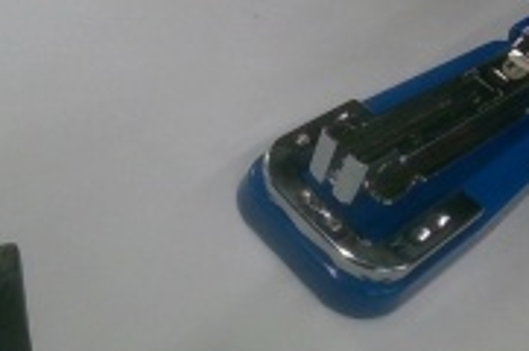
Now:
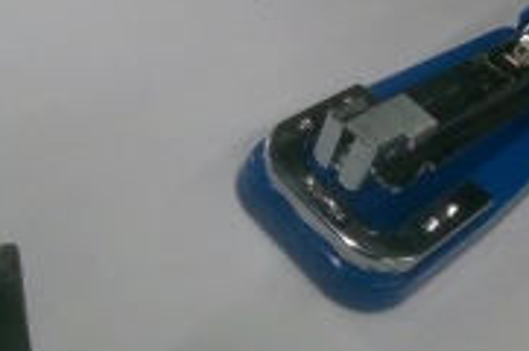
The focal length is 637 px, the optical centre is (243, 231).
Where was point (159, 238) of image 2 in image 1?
[164, 250]
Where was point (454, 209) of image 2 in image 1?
[445, 219]
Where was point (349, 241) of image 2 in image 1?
[344, 252]
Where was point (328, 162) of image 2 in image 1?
[323, 176]
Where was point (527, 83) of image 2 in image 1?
[515, 96]
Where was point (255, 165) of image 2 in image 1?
[255, 179]
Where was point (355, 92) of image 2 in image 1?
[351, 106]
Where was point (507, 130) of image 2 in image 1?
[497, 141]
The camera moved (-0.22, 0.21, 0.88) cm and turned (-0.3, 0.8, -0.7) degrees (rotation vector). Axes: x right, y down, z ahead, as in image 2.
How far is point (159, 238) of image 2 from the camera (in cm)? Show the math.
Match in image 1: (164, 250)
Lens distortion: small
Without the rotation = (164, 250) rotated by (0.3, -0.8, 0.7) degrees = (155, 246)
Shift in y = 246 - 238 = 8 px, too small to triangulate
Estimated depth: about 16.7 cm
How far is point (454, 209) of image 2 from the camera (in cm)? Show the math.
Match in image 1: (445, 219)
Lens distortion: small
Without the rotation = (445, 219) rotated by (0.3, -0.8, 0.7) degrees = (435, 218)
Shift in x = 435 - 454 = -19 px
Pixels from centre = 435 - 243 = 192 px
Depth = (focal length * move right - pixels from centre * move ahead) / shift = (637 * (-0.22) - 192 * 0.88) / (-19) = (-140.14 - 168.96) / (-19) = -309.1 / (-19) = 16.3 cm
